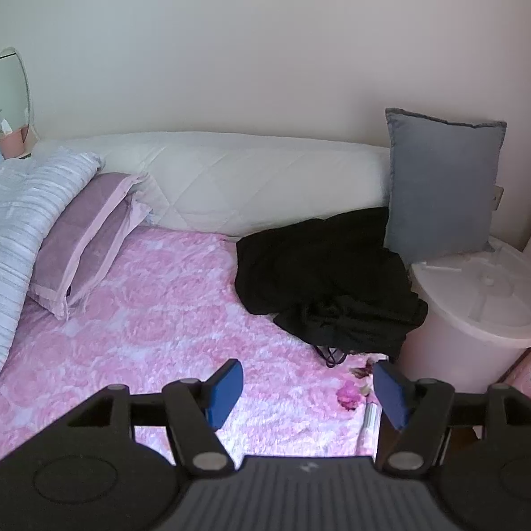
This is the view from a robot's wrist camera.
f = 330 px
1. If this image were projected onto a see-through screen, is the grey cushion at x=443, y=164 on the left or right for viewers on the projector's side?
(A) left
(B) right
B
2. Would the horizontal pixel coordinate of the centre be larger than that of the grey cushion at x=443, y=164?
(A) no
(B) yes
A
